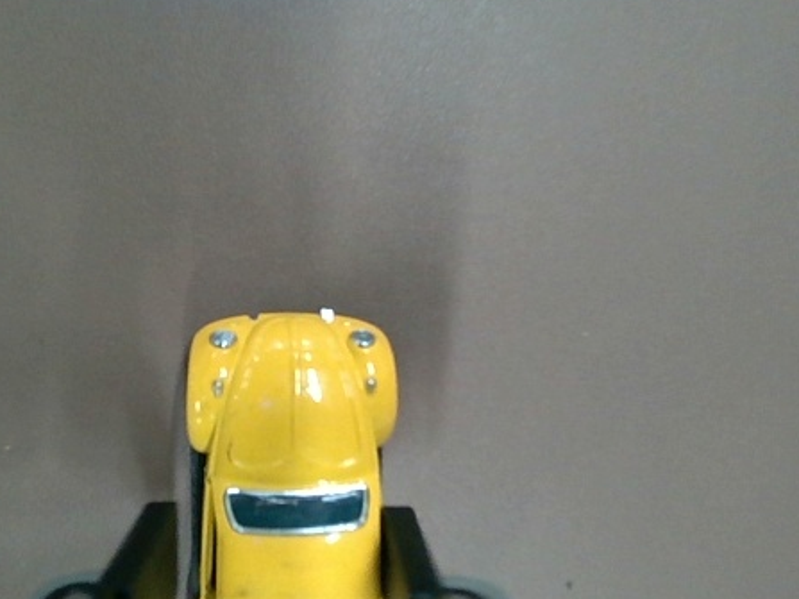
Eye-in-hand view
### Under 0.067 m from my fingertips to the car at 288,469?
yep

